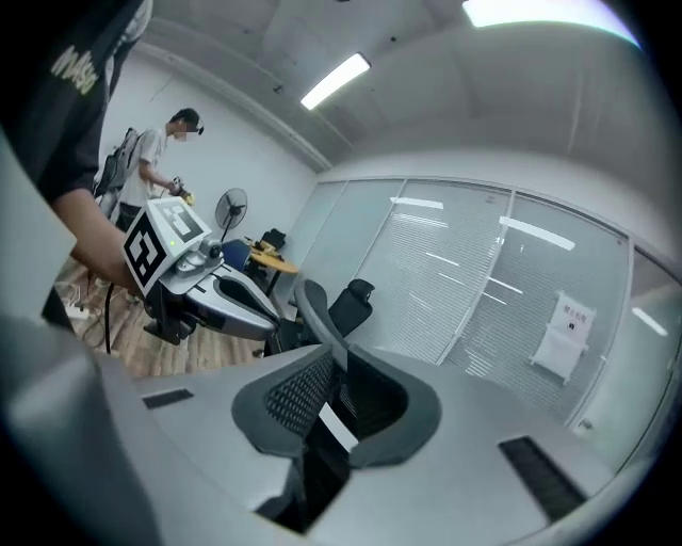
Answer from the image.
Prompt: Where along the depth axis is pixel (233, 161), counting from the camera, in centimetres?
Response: 217 cm

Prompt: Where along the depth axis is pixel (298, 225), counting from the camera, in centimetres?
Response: 292 cm

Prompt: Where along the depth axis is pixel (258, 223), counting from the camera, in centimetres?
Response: 277 cm

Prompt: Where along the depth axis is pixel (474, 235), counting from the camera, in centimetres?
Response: 100 cm

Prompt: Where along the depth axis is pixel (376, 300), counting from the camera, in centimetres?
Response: 142 cm

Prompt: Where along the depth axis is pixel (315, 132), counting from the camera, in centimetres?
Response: 262 cm

